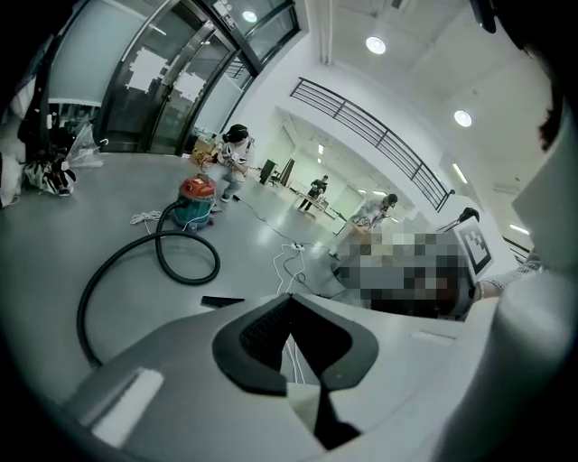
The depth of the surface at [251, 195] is 9 feet.
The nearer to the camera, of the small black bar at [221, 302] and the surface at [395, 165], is the small black bar at [221, 302].
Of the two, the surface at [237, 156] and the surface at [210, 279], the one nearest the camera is the surface at [210, 279].
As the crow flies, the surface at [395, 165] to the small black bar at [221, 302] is 17 feet.
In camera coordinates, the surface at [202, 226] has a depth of 4 feet.
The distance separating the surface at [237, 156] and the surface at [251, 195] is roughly 4 feet.
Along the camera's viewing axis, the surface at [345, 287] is 6 feet out.
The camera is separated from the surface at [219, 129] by 9 feet.
